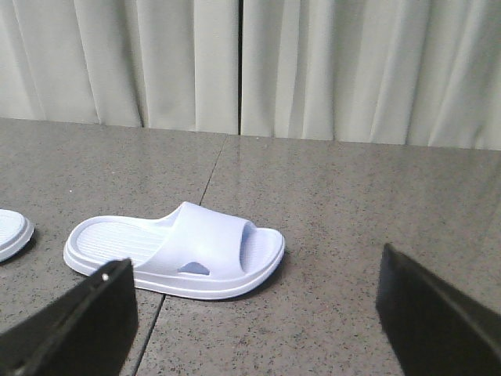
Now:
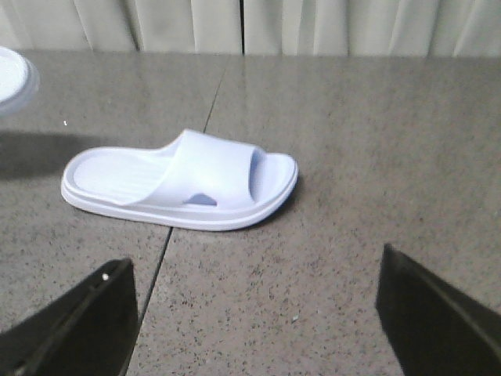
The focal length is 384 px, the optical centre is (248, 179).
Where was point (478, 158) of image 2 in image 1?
[450, 241]
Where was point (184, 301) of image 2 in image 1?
[172, 368]
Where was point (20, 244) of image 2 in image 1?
[20, 305]
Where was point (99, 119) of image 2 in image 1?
[102, 188]
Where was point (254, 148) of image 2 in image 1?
[245, 221]
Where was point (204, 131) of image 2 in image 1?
[200, 204]
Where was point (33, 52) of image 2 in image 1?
[45, 122]
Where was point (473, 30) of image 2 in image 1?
[445, 125]
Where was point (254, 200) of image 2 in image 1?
[244, 271]
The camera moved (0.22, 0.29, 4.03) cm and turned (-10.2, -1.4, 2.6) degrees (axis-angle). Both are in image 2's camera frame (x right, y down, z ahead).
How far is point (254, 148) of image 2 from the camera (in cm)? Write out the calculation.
Same point in image 1: (245, 221)
Lens distortion: small
With the camera's turn undone = (245, 221) rotated by (10.2, 1.4, -2.6) degrees = (255, 152)
Parallax in y = 152 − 148 = 4 px, too small to triangulate
Estimated depth ≈ 39.7 cm
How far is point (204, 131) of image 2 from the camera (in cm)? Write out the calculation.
Same point in image 1: (200, 204)
Lens distortion: small
With the camera's turn undone = (200, 204) rotated by (10.2, 1.4, -2.6) degrees = (209, 137)
Parallax in y = 137 − 131 = 6 px, too small to triangulate
Estimated depth ≈ 50.3 cm
